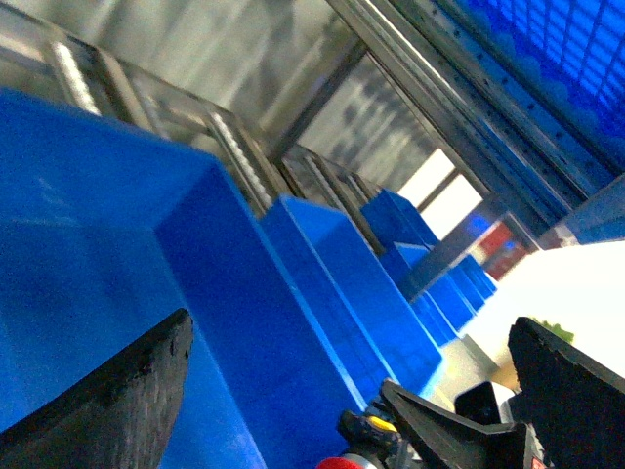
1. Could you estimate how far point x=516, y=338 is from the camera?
9.9 cm
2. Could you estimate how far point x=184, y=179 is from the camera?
58.1 cm
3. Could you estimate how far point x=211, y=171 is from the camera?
59.6 cm
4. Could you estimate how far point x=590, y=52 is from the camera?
33.6 cm
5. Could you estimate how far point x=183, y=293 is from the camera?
58.4 cm
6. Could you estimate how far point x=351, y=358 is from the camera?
65.9 cm
